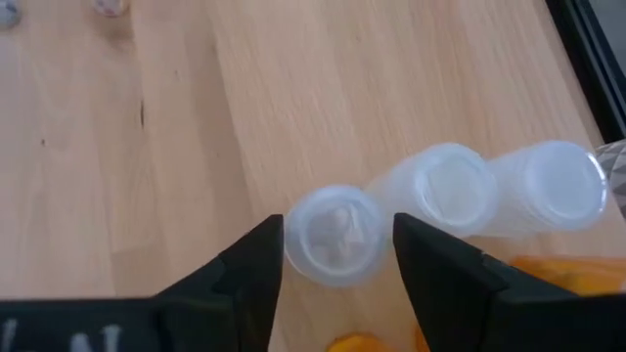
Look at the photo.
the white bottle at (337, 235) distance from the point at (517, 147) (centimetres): 11.9
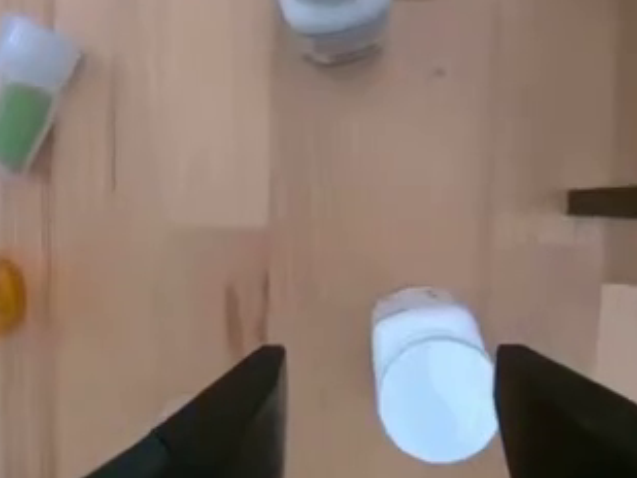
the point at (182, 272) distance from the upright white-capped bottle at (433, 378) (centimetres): 13.2
